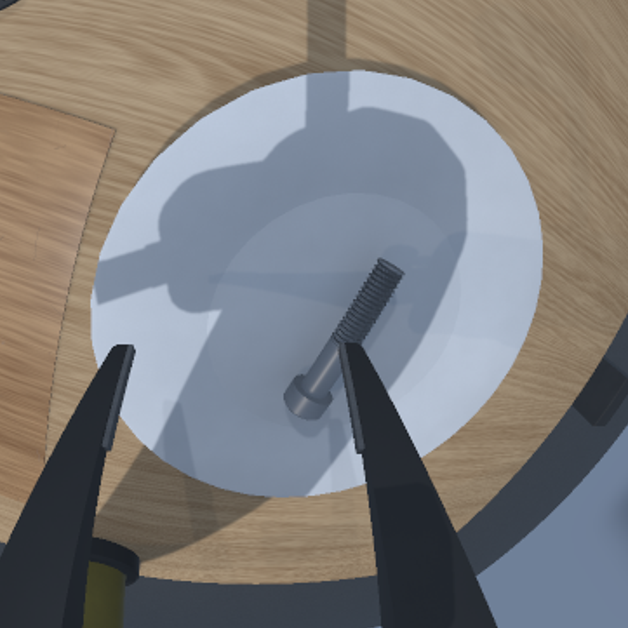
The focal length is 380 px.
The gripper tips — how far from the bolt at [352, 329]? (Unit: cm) 6.9
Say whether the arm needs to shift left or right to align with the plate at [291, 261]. right
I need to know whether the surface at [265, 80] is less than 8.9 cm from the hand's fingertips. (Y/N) N.
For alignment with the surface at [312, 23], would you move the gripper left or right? right
